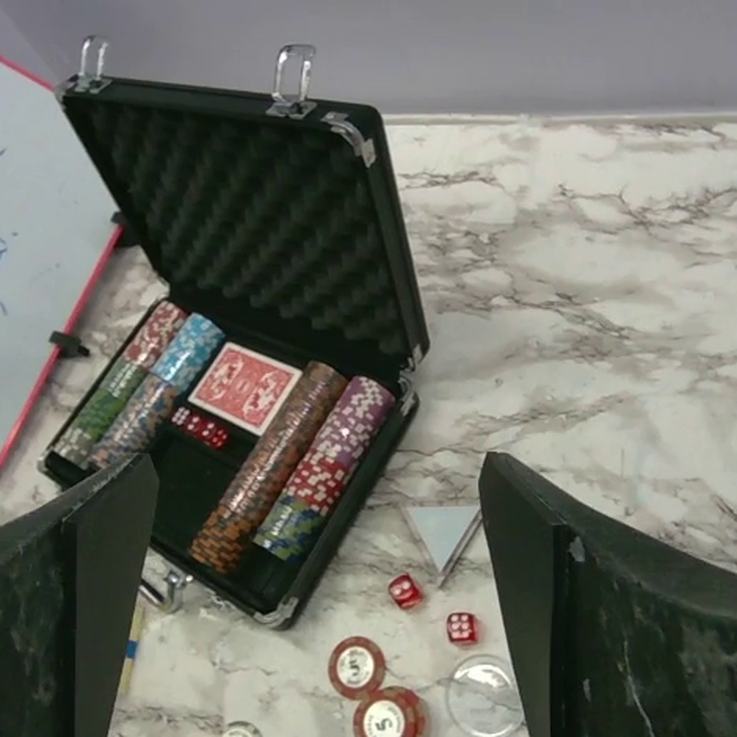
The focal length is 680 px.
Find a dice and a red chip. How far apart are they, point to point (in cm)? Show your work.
Dice: pixel (402, 588), depth ≈ 46.1 cm
Red chip: pixel (356, 670), depth ≈ 45.9 cm
Gap across the image ≈ 6.3 cm
Depth gap = 46.1 − 45.9 = 0.2 cm
Straight-line distance = √(gap across the image² + depth gap²) = √(6.3² + 0.2²) = 6.3 cm
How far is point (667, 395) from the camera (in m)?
0.481
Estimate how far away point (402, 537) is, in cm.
49.9
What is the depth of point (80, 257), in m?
0.730
